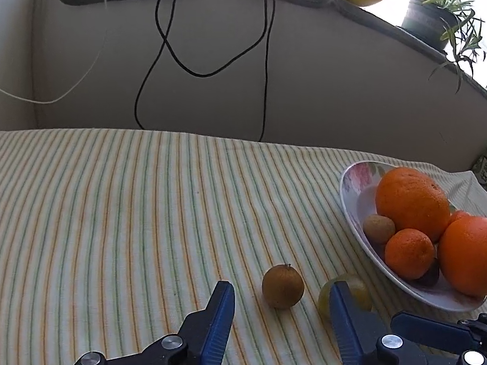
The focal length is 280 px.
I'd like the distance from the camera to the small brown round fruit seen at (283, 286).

15.6 cm

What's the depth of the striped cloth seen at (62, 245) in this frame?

14.0 cm

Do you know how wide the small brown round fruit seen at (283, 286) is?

2.4 cm

